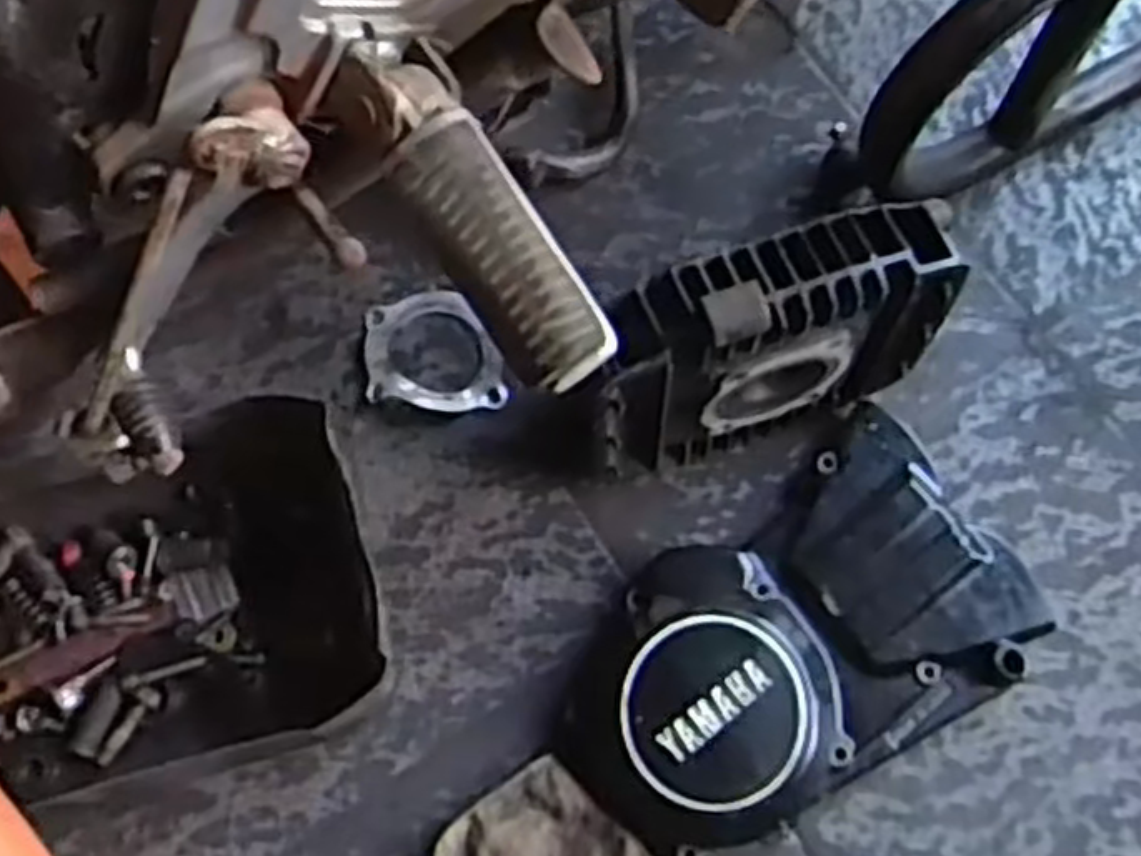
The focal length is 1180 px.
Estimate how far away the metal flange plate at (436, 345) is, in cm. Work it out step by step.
Edge pixels: (361, 360), (503, 360)
True size ≈ 8.5 cm
Apparent size = 503 − 361 = 142 px
Distance = focal length × true size / apparent size = 1180 × 8.5 / 142 = 70.6 cm
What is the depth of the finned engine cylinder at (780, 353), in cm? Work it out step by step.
Edge pixels: (592, 411), (968, 271)
True size ≈ 20.8 cm
Apparent size = √((968 − 592)² + (411 − 271)²) = 401 px
Distance = focal length × true size / apparent size = 1180 × 20.8 / 401 = 61.2 cm
